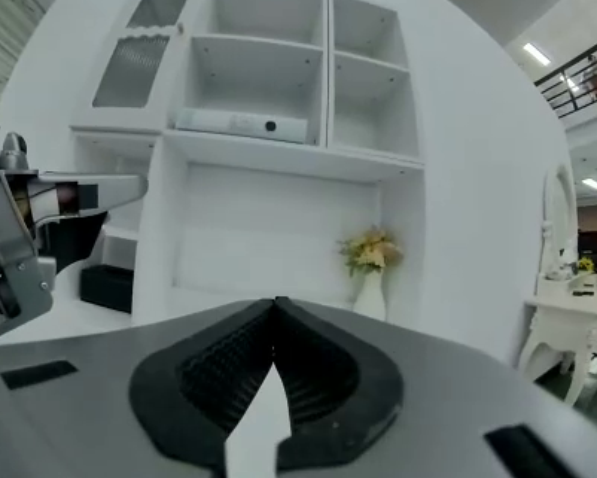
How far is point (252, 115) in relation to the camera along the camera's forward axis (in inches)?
18.19

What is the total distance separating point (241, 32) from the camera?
2.153ft

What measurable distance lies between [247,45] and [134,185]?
58.3 cm

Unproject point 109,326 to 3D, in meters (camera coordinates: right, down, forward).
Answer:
(-0.469, 0.252, 0.466)

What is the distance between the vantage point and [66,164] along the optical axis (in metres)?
0.386

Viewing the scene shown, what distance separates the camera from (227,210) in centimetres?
69.4

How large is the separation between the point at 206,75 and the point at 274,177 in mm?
445

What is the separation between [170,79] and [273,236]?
0.545 m

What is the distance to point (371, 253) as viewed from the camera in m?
0.683

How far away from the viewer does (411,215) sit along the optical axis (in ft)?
2.062

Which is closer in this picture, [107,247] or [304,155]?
[304,155]

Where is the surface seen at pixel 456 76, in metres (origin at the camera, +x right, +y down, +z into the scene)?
(0.857, -0.785, 0.858)

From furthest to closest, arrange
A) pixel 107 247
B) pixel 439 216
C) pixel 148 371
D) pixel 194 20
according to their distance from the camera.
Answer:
1. pixel 439 216
2. pixel 107 247
3. pixel 194 20
4. pixel 148 371

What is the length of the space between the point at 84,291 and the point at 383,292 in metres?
0.922

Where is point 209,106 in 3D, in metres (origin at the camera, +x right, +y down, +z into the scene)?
(-0.313, -0.457, 0.657)

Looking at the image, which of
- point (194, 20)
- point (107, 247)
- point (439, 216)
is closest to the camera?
point (194, 20)

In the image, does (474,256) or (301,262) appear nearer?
(301,262)

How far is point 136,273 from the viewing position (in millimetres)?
445

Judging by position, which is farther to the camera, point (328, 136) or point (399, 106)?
point (399, 106)

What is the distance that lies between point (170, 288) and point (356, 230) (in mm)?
637

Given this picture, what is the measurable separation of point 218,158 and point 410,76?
65.6cm

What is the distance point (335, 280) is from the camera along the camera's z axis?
773 millimetres

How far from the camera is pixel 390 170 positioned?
1.983 feet
